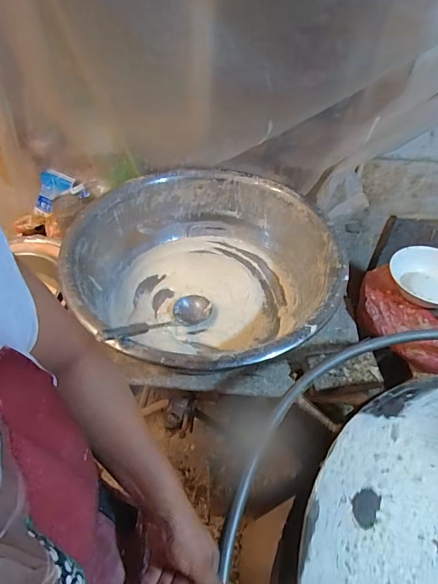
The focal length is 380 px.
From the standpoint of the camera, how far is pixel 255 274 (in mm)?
1016

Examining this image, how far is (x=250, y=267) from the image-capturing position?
3.375ft

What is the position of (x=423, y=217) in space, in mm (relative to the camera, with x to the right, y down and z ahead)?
(572, -208, 1064)

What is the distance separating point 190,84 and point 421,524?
34.81 inches

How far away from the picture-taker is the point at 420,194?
102.3 cm

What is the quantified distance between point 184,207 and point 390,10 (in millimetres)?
618

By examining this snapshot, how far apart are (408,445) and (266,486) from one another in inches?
29.97

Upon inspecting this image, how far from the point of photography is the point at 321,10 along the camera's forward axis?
708 millimetres

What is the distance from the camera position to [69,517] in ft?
0.787

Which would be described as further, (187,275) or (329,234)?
(187,275)

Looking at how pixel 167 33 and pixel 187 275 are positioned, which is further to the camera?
pixel 187 275

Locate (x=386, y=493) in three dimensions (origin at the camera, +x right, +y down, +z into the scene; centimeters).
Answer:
(21.0, 25.2, 47.6)

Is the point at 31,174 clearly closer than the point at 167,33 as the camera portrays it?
No

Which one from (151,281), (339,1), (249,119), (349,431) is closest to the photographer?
(349,431)

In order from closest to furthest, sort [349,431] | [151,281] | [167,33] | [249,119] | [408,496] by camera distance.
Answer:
1. [408,496]
2. [349,431]
3. [167,33]
4. [249,119]
5. [151,281]

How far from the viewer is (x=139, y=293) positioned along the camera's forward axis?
3.147 feet

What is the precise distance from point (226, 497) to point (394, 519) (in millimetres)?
724

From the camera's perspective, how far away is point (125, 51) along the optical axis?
0.804m

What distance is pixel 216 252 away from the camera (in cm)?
106.7

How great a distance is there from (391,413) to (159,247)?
724mm

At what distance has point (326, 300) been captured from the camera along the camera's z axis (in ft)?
2.394

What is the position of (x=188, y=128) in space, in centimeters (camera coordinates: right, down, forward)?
(-7.7, -40.9, 94.8)

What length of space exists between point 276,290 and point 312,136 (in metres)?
0.434
